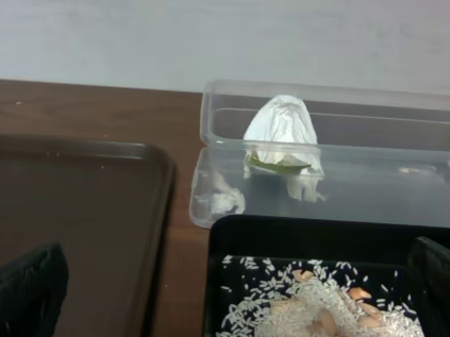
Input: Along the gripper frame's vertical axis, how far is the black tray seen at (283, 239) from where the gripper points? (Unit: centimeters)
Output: down: 13.0
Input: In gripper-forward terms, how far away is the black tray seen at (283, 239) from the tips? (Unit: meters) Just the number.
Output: 0.168
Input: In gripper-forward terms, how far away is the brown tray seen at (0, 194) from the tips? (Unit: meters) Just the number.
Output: 0.220
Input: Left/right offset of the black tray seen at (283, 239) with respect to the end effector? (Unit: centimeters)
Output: right: 4.6
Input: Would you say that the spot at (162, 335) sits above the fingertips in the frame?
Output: no
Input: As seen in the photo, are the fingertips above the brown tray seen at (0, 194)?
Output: no
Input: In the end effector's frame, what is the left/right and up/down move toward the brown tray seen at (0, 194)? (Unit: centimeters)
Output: left: 23.3, down: 11.8
